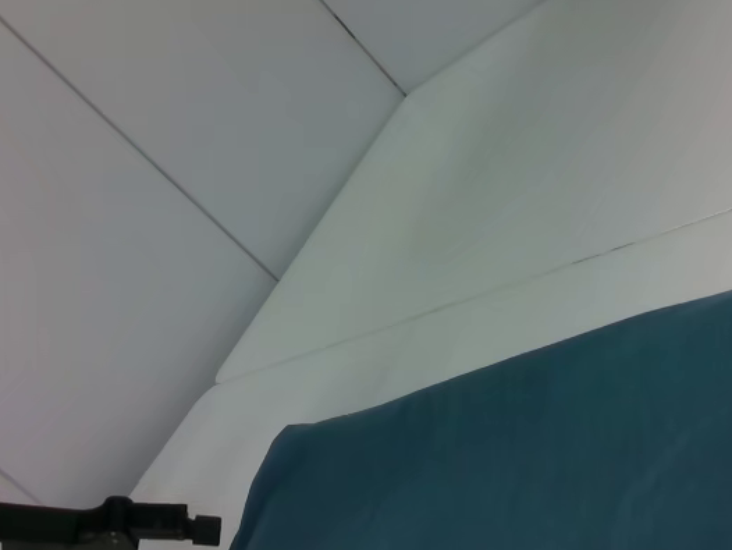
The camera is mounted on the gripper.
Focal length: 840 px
distance from camera to the point at <368, 220>? [centimeters]
101.7 cm or so.
Which is closest to the camera between the point at <682, 35> and the point at <31, 102>?
Should be the point at <682, 35>.
what depth is the point at <525, 520> at
[centimeters]
41.0 cm from the camera.
So is the point at <401, 165> further from the camera than 240 cm, would you say?
No.
Work out how far the point at <138, 418> is from the camera's viewpoint. [centimeters]
It's about 103.8 cm away.
Let me know the depth of the point at <518, 18>. [centimeters]
About 115.4 cm.
